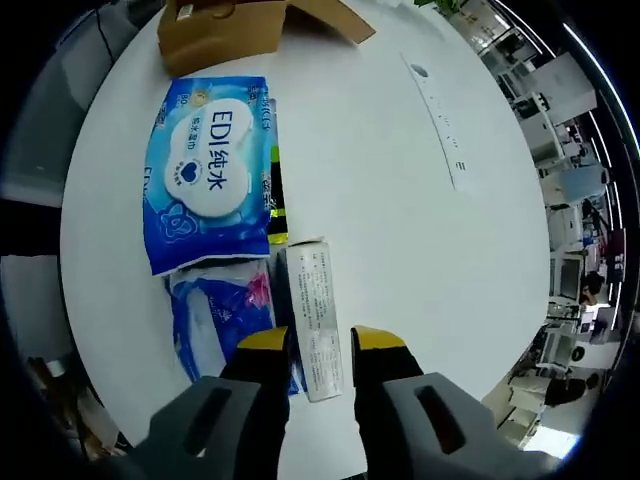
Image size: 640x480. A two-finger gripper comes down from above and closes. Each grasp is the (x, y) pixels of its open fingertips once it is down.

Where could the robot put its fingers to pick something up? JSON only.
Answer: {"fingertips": [[273, 323], [340, 315]]}

